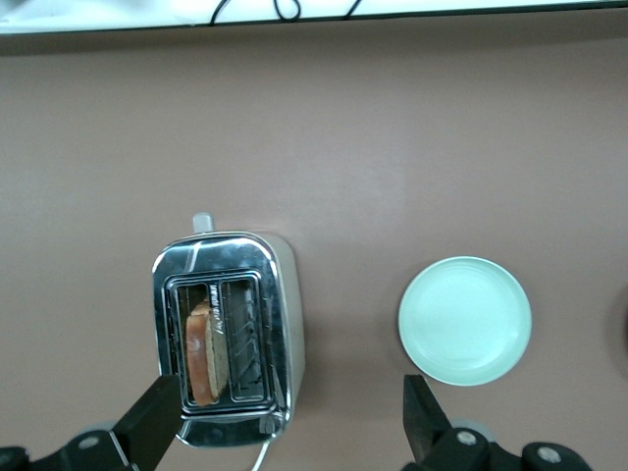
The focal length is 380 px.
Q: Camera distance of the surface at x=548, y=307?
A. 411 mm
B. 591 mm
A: B.
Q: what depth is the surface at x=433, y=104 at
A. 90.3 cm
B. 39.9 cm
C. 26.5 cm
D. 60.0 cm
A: D.
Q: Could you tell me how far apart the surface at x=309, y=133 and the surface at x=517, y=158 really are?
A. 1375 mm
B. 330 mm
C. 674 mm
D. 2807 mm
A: B.
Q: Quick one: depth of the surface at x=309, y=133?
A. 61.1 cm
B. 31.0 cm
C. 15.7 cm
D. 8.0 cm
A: A.
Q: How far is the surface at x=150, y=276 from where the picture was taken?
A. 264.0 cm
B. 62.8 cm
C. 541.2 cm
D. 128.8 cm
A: B.
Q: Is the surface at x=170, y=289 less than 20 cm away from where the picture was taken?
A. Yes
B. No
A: B.
